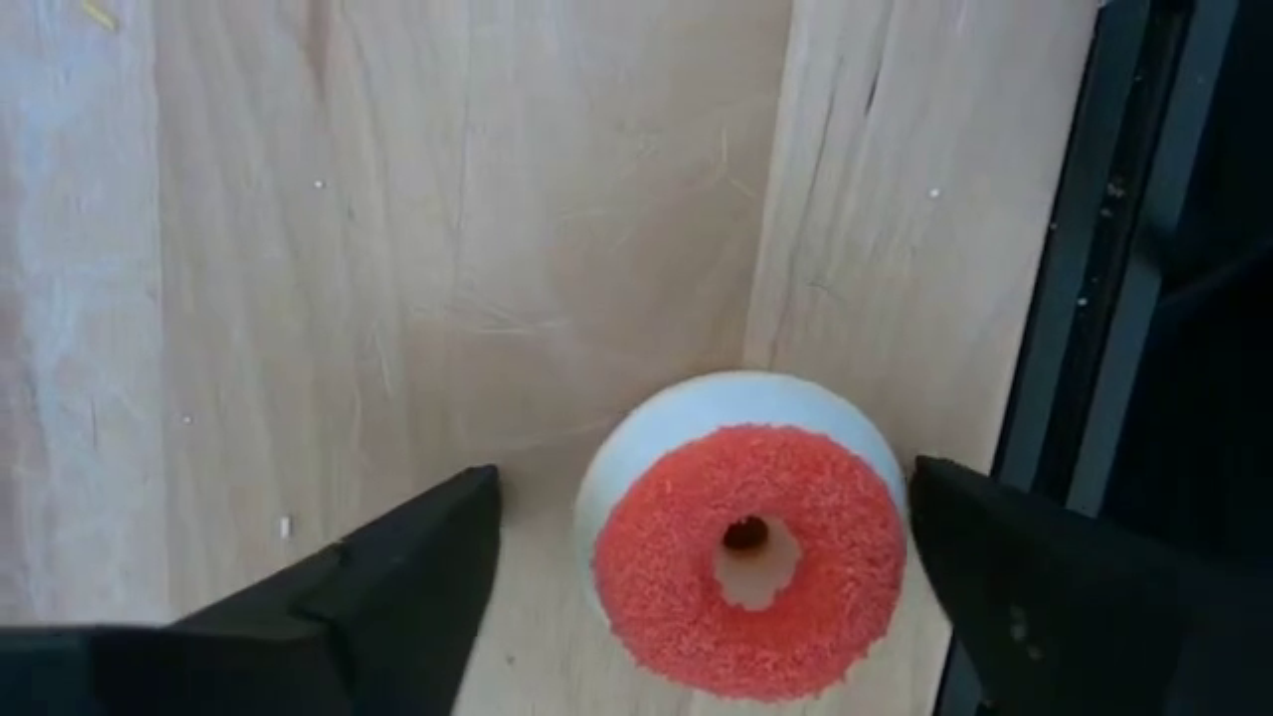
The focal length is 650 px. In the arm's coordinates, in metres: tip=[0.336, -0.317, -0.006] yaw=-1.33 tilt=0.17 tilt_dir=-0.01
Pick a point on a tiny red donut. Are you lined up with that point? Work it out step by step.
Tiny red donut: pixel (766, 655)
Where the gripper would land: (701, 476)
Offset right in the picture ≈ 0.008 m
Offset up in the picture ≈ -0.019 m
Picture right, in the arm's axes = (cos(yaw), sin(yaw)) = (cos(-1.33), sin(-1.33)) = (0.238, -0.971)
Picture up, in the arm's axes = (-sin(yaw), cos(yaw)) = (0.971, 0.238)
Move = offset right × picture right + offset up × picture up = 0.008 × (0.238, -0.971) + (-0.019) × (0.971, 0.238) = (-0.017, -0.012) m
Goal = tip + move = (0.336, -0.317) + (-0.017, -0.012) = (0.319, -0.329) m
Length of the move = √((-0.017)² + (-0.012)²) = 0.021 m
Lined up (within 0.02 m)? 0.021 ≥ 0.02, so no
